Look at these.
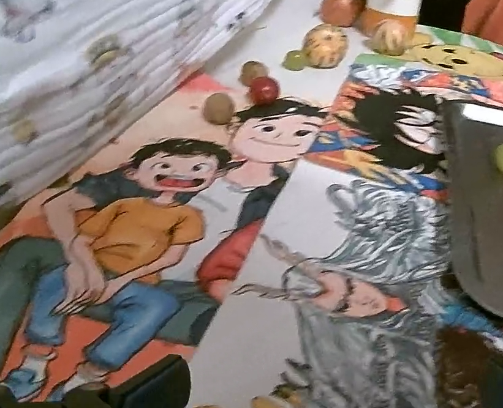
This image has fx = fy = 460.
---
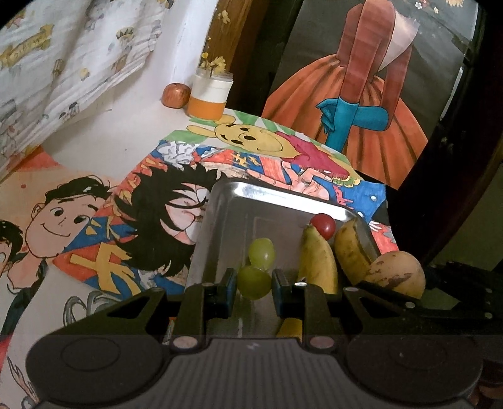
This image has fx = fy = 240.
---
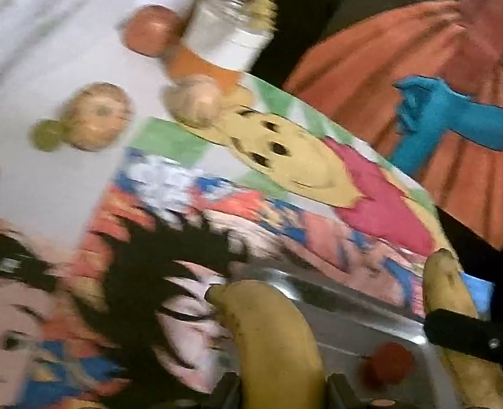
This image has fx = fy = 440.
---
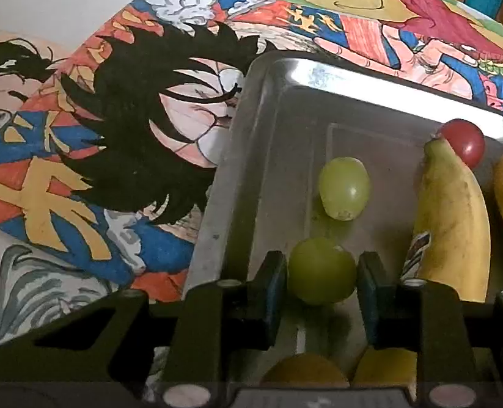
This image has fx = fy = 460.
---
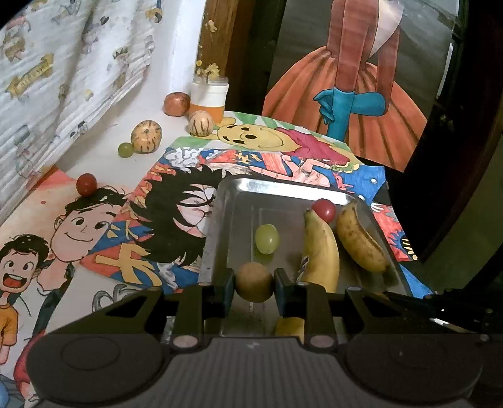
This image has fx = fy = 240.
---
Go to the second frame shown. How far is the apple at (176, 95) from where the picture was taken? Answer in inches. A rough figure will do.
17 inches
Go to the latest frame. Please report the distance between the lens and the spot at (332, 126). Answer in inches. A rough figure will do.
29 inches
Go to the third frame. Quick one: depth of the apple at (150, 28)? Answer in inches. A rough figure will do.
18 inches
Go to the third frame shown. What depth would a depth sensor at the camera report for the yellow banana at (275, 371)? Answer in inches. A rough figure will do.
5 inches
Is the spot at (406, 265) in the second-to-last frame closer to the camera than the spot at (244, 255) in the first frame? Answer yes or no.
yes
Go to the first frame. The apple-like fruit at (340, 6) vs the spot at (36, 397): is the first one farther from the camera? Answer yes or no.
yes
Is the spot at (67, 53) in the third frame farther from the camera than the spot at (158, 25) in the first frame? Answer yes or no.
yes
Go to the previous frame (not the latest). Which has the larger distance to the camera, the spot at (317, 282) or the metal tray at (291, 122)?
the metal tray at (291, 122)
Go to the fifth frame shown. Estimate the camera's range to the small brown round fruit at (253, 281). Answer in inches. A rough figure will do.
5 inches
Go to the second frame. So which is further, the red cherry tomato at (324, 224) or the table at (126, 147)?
the table
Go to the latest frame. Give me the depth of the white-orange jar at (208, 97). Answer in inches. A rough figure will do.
17 inches
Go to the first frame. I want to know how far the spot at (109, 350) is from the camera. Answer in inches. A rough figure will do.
8 inches
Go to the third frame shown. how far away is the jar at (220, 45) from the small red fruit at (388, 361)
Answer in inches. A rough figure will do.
13 inches
